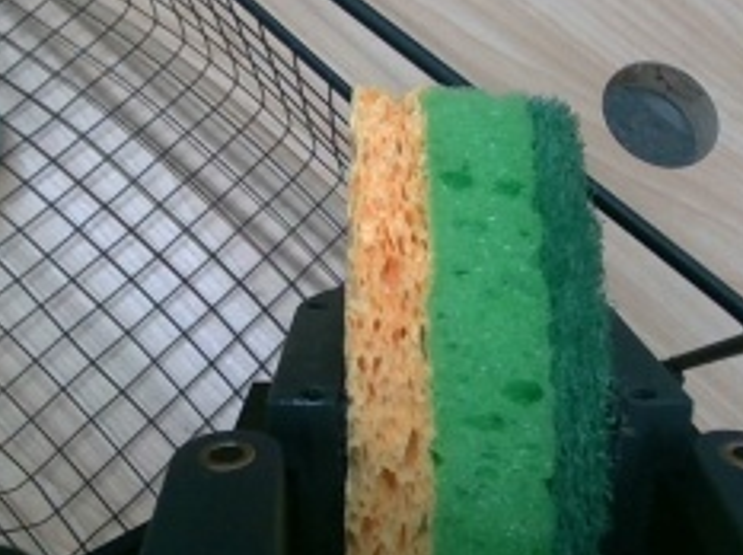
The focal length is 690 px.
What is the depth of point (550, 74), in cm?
27.6
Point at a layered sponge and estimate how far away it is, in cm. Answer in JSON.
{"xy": [479, 374], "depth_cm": 7.2}
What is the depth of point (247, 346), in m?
0.227
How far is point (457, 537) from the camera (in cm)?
7.0
